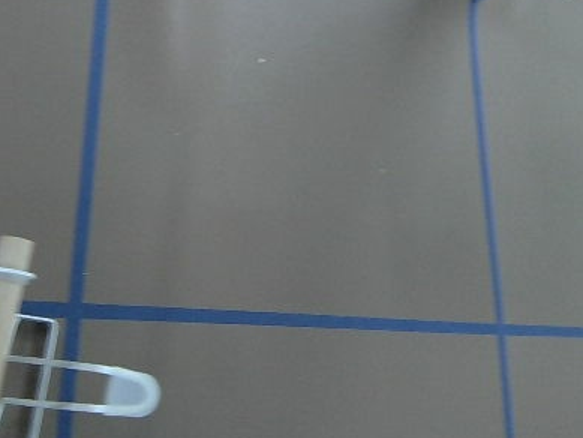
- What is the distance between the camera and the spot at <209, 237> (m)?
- approx. 0.521 m
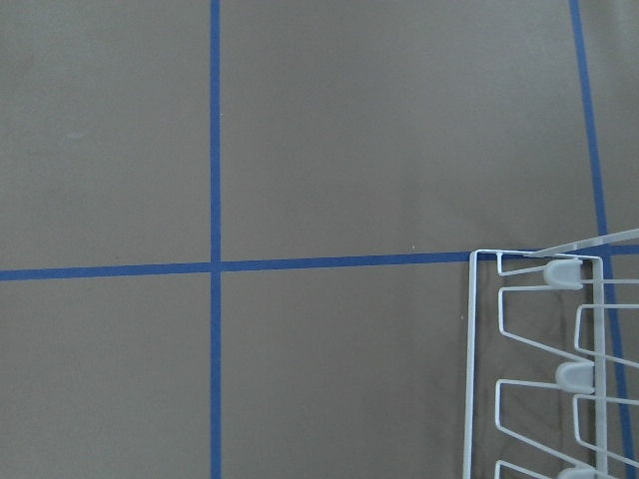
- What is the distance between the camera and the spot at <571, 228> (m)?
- approx. 0.487 m
